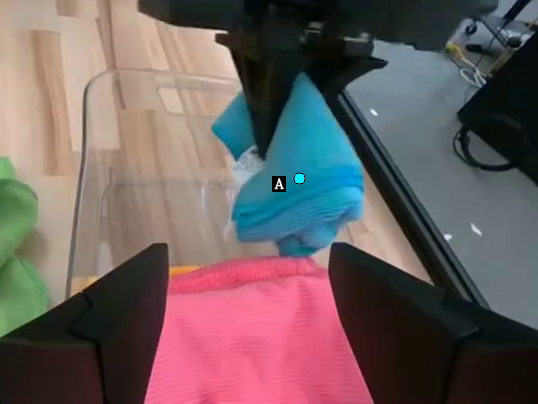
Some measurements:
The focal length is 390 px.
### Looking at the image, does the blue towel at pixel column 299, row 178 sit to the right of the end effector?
Yep.

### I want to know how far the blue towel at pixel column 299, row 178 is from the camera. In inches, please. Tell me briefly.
Around 7.3 inches.

